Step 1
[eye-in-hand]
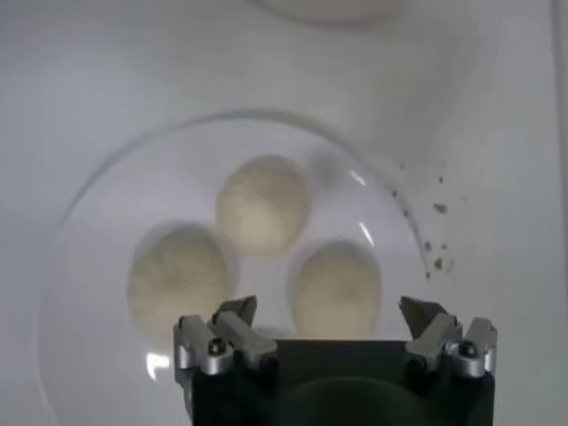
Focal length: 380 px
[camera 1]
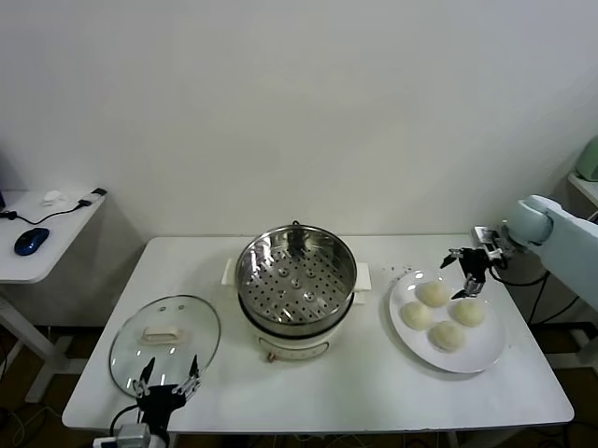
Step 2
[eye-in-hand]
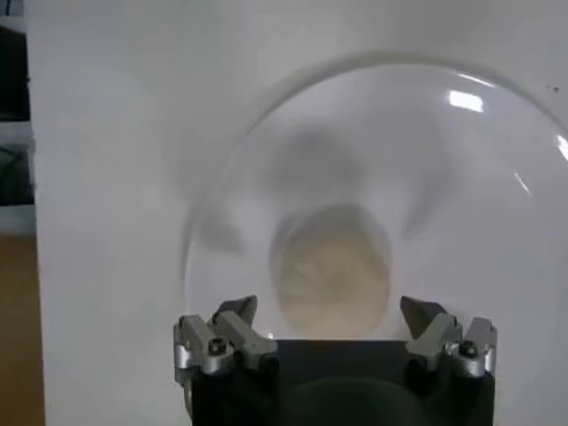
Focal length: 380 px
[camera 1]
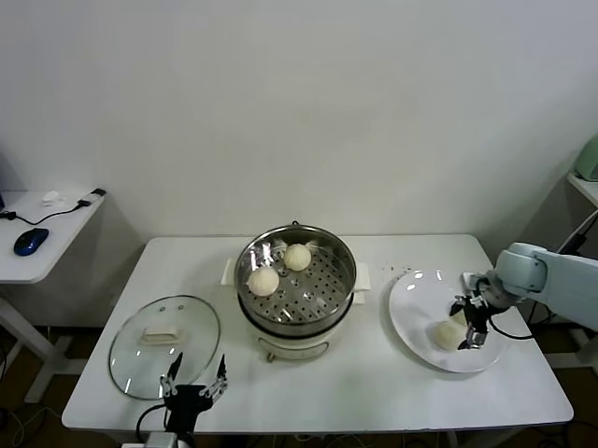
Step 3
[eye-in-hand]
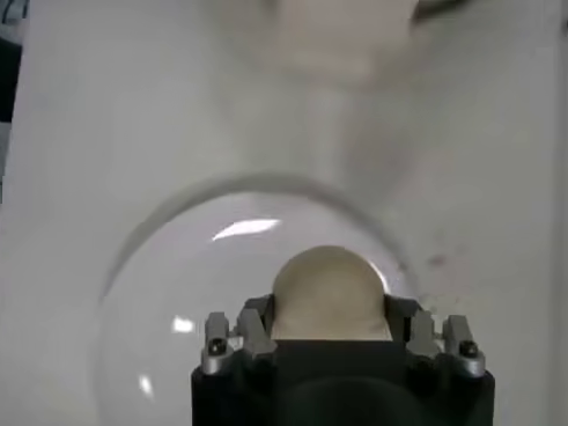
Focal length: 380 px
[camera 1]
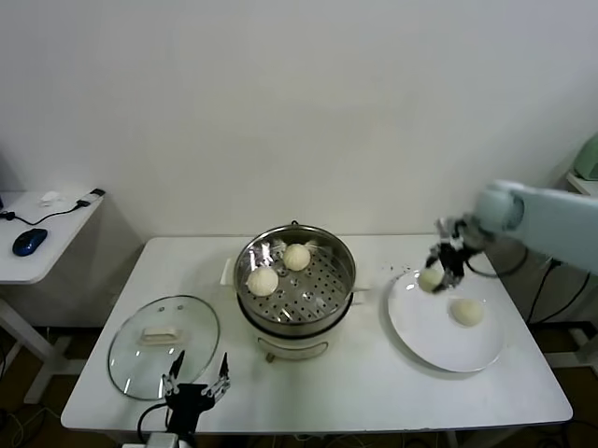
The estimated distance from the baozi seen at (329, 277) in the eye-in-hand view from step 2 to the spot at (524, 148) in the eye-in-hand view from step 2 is 6.9 in.
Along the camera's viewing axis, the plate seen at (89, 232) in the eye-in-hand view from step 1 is 12.4 in out.
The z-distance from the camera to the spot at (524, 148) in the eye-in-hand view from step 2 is 10.6 in.
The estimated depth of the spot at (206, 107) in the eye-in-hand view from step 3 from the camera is 15.9 in.
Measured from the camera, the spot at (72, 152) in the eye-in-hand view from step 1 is 12.9 in away.
